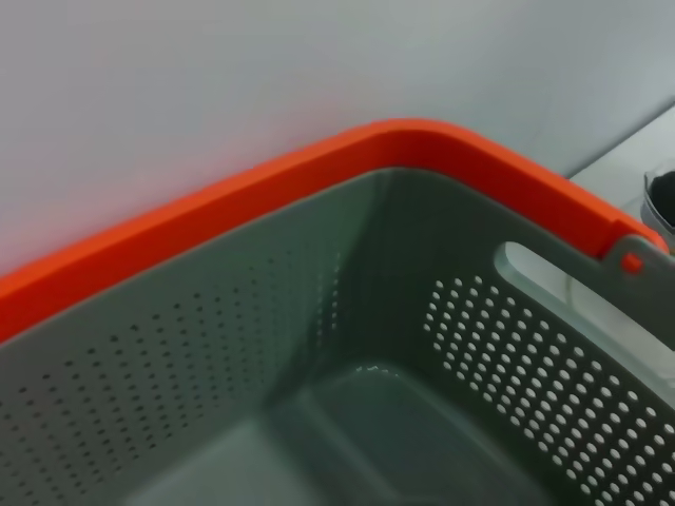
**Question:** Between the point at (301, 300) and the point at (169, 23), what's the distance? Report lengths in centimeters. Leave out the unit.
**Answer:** 17.4

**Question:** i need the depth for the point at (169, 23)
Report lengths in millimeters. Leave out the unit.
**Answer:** 226

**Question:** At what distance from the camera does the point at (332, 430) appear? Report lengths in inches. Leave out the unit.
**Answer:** 16.0

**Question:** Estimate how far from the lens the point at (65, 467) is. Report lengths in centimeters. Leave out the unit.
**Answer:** 31.7

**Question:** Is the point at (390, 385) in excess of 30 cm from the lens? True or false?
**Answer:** True.

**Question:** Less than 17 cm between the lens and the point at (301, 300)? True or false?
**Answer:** False.

